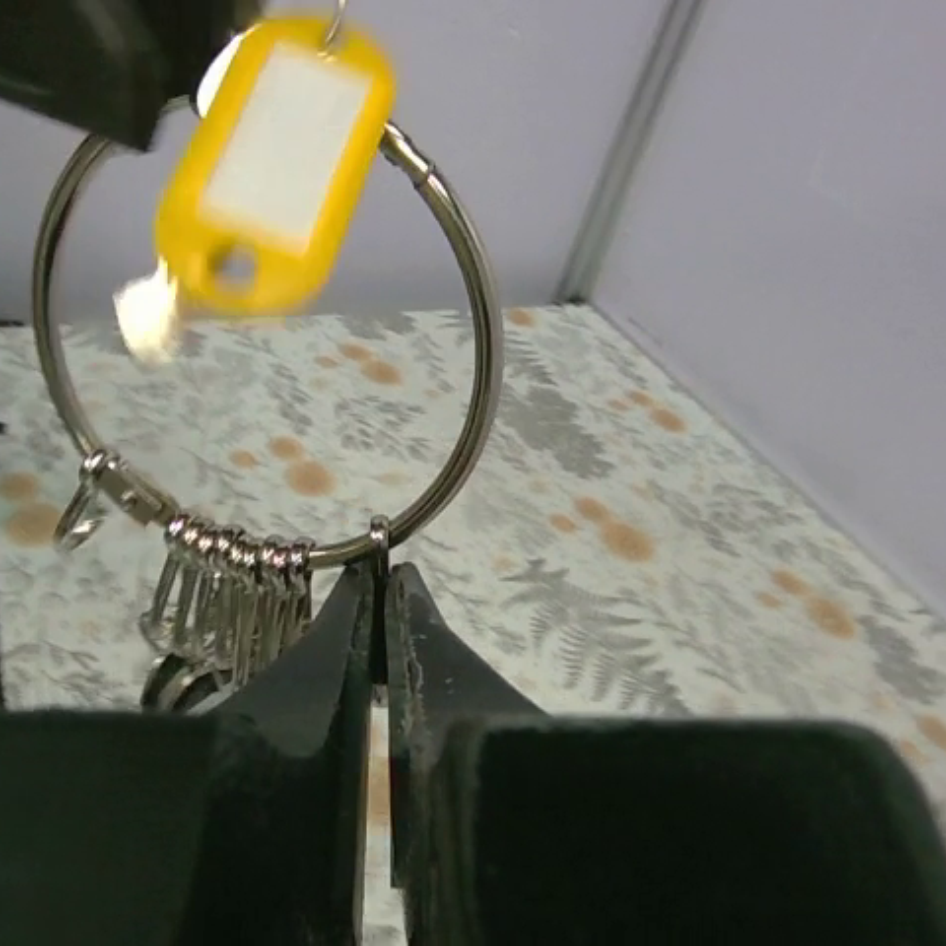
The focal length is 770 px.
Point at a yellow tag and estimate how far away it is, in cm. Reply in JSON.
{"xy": [259, 198], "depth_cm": 10.2}
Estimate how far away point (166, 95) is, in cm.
12.1
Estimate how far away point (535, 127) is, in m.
0.846
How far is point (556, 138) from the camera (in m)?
0.869
